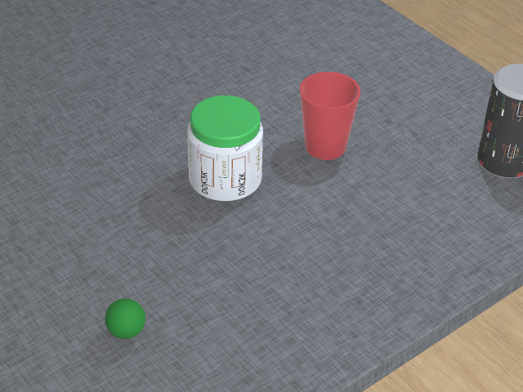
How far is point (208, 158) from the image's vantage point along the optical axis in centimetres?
118.6

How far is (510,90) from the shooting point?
3.917 ft

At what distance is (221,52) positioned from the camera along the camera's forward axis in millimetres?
1442

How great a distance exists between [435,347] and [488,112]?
920 millimetres

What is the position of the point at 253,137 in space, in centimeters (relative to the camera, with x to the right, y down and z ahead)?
(-0.8, -6.3, 118.7)

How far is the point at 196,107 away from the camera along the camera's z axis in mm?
1204

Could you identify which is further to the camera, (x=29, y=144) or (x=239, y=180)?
(x=29, y=144)

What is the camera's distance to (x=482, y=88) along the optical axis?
54.99 inches

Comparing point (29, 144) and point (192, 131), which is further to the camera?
point (29, 144)

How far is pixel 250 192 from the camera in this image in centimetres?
123.1

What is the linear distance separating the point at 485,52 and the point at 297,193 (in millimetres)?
1661

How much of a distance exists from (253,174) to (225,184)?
0.034m

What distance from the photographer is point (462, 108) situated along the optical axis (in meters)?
1.366

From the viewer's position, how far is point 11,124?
4.343ft

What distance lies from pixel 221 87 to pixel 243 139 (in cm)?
22.7

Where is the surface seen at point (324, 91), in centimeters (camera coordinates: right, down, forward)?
(7.4, -12.3, 128.6)

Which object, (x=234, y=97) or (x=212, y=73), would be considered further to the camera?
(x=212, y=73)
